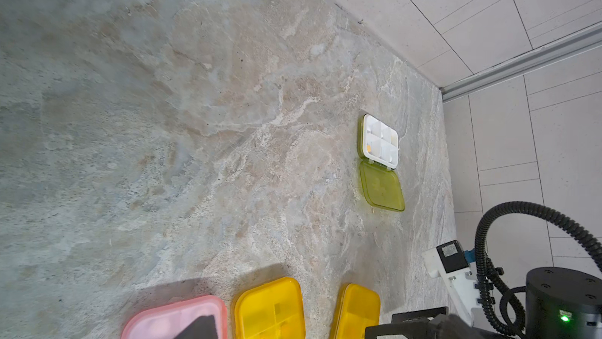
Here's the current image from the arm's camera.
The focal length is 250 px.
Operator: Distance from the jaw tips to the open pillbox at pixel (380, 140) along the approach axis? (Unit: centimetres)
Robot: 32.9 cm
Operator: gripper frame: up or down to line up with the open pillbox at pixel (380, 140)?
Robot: Down
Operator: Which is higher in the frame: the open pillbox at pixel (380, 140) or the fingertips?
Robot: The open pillbox at pixel (380, 140)
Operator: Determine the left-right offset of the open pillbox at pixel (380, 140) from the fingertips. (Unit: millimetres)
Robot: Right 85 mm
